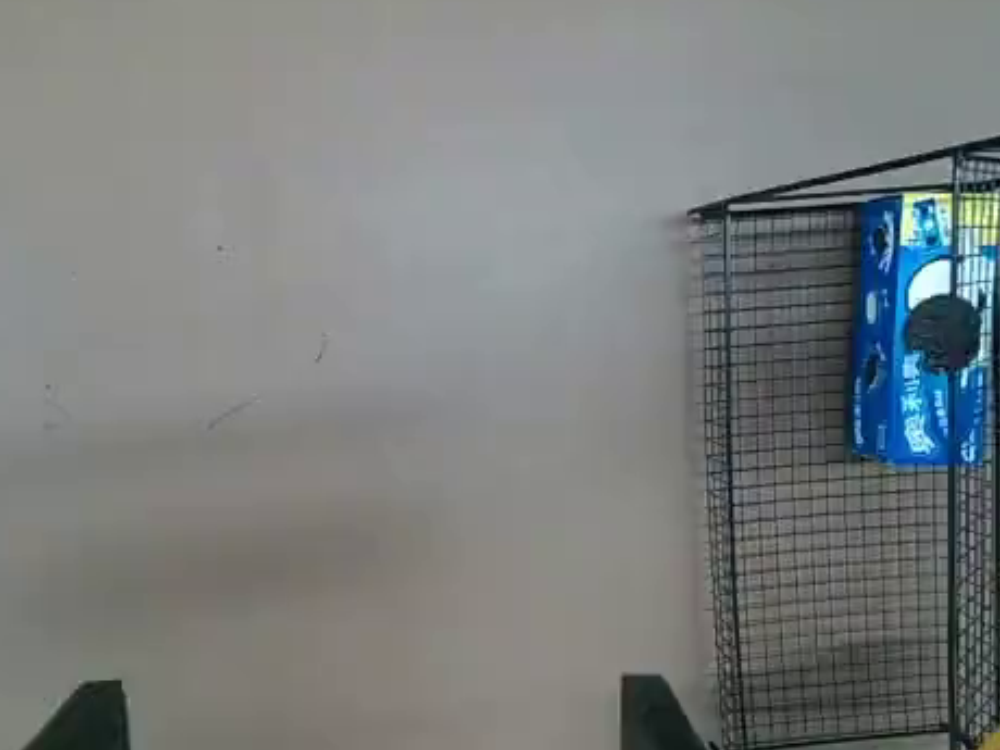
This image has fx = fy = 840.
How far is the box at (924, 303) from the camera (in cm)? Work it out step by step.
Actual size: about 17.0 cm
Edge pixels: (915, 464), (931, 195)
Size in pixels = sqrt((931 - 915)^2 + (464 - 195)^2) = 269 px
Distance from the camera = focal length * actual size / size in pixels = 840 * 17.0 / 269 = 53.1 cm
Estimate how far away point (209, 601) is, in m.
0.60
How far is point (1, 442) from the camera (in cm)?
58.8
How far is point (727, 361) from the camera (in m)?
0.58
